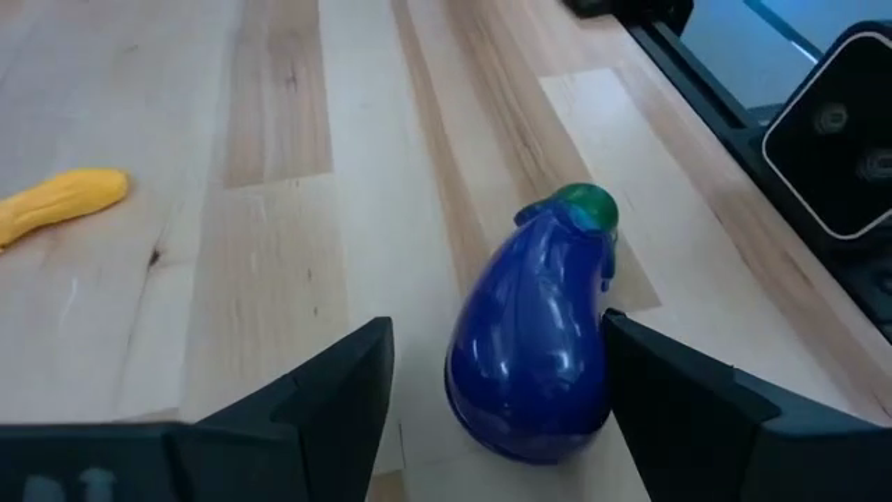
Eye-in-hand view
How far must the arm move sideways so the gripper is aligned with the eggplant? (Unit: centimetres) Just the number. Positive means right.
+0.7
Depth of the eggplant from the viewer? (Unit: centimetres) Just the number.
9.0
